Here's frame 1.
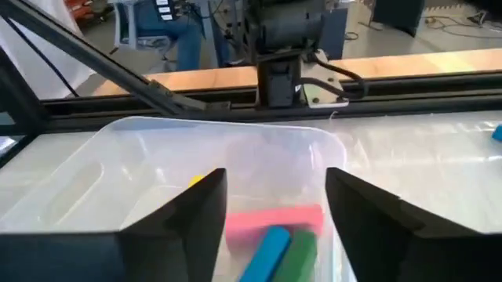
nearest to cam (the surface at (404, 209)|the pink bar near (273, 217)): surface at (404, 209)
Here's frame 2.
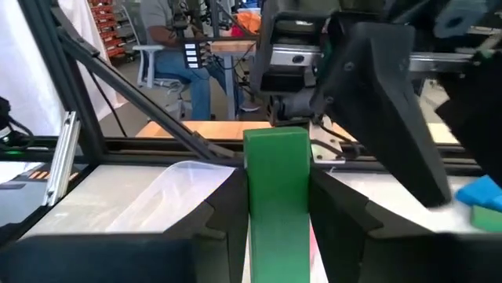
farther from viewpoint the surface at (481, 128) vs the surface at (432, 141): surface at (481, 128)
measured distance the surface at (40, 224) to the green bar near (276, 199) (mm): 406
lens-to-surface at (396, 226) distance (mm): 60
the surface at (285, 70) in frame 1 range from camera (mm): 301
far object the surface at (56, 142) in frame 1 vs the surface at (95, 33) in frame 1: surface at (95, 33) in frame 1
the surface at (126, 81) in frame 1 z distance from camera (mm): 323
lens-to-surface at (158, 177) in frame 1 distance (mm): 274
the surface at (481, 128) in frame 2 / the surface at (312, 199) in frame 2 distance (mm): 110
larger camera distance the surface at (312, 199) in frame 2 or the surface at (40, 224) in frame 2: surface at (40, 224) in frame 2
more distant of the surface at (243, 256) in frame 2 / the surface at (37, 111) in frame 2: surface at (37, 111) in frame 2
